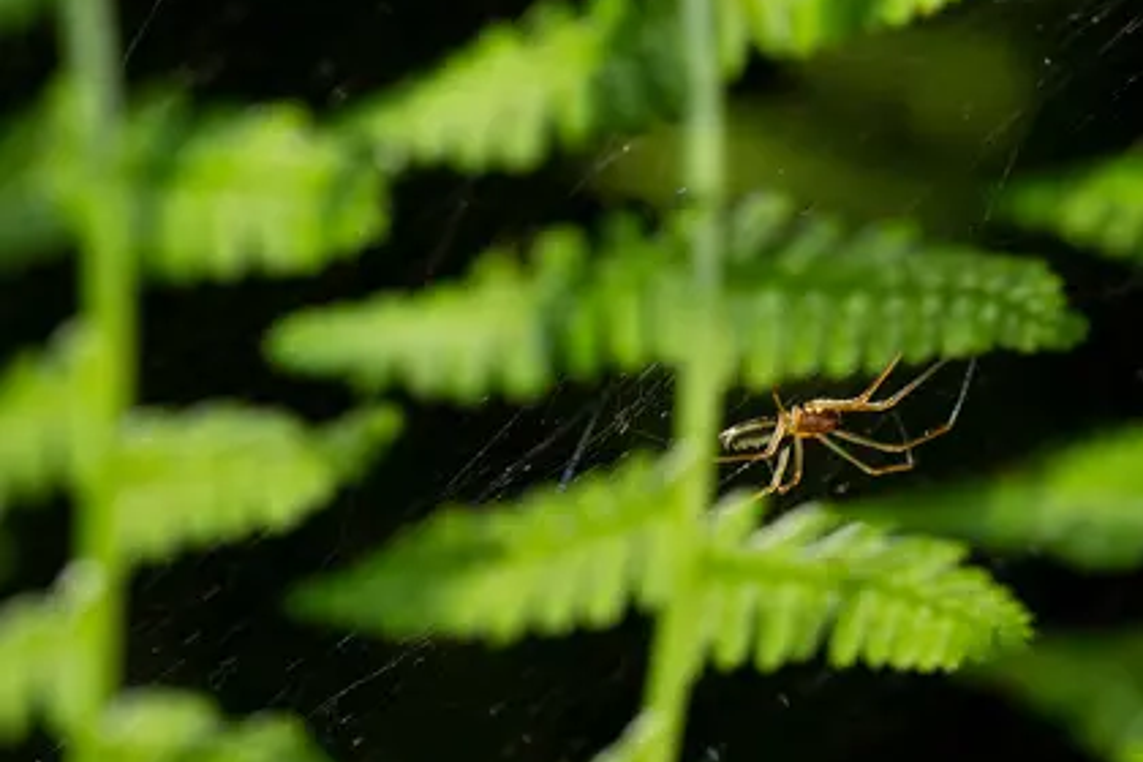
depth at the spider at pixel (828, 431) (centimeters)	23.8
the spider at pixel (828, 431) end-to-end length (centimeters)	2.1
